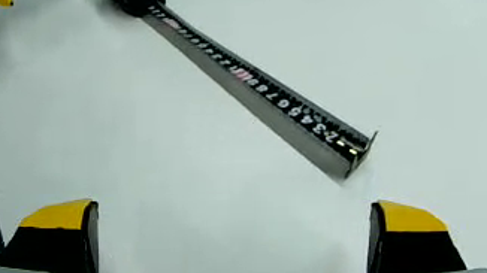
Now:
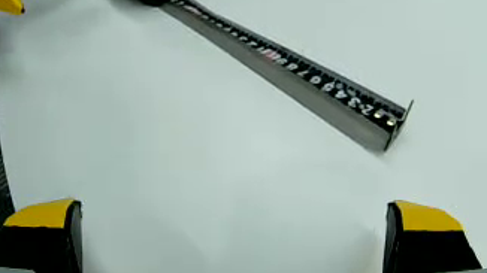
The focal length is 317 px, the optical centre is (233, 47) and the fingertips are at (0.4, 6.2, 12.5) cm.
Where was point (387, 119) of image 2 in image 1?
[349, 148]
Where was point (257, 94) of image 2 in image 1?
[228, 113]
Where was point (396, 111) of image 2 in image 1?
[360, 140]
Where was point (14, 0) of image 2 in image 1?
out of view
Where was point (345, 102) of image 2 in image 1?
[310, 128]
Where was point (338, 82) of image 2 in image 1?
[305, 107]
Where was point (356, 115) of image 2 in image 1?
[319, 142]
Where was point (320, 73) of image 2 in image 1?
[289, 97]
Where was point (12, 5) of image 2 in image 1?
out of view
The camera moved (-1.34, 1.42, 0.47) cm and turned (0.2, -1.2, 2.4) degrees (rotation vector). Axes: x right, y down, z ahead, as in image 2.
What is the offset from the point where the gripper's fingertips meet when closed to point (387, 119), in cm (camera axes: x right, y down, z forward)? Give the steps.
Same point in image 1: (349, 148)
Lens distortion: too large to triangulate
Depth ≈ 15.5 cm
Right of the camera ≈ 8.4 cm
Down from the camera ≈ 3.9 cm
From the fingertips = (right, down, depth) - fingertips = (8.4, 3.9, 15.5) - (0.4, 6.2, 12.5) = (8.0, -2.3, 3.0) cm
Between the fingers? no
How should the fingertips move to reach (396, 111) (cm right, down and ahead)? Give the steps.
Same point in image 1: (360, 140)
Lens distortion: too large to triangulate
Depth ≈ 15.8 cm
Right of the camera ≈ 9.1 cm
Down from the camera ≈ 3.5 cm
From the fingertips = (right, down, depth) - fingertips = (9.1, 3.5, 15.8) - (0.4, 6.2, 12.5) = (8.7, -2.7, 3.3) cm
Between the fingers? no
